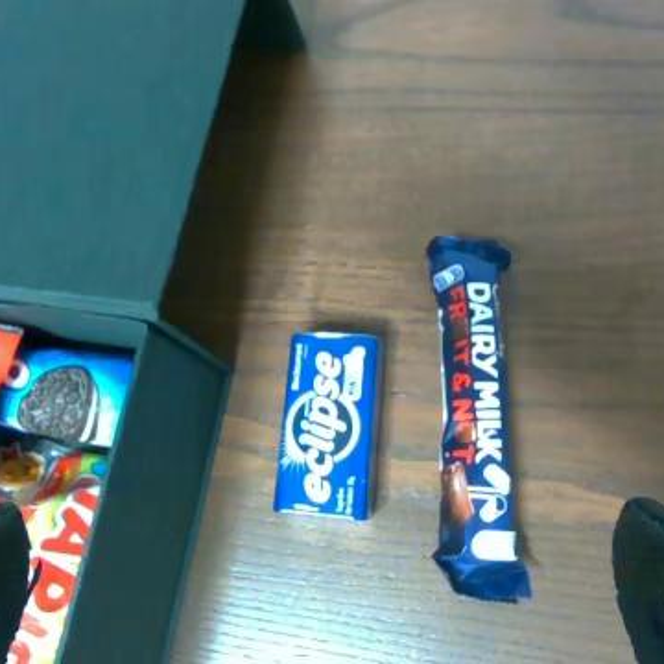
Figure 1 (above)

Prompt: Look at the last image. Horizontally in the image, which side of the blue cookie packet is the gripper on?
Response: Right.

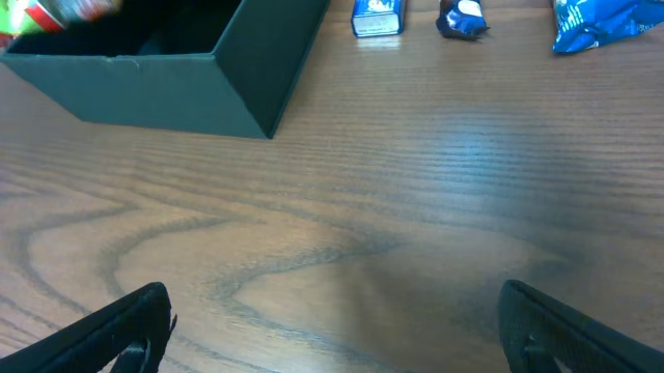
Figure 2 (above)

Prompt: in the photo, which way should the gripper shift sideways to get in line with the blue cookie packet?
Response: Right.

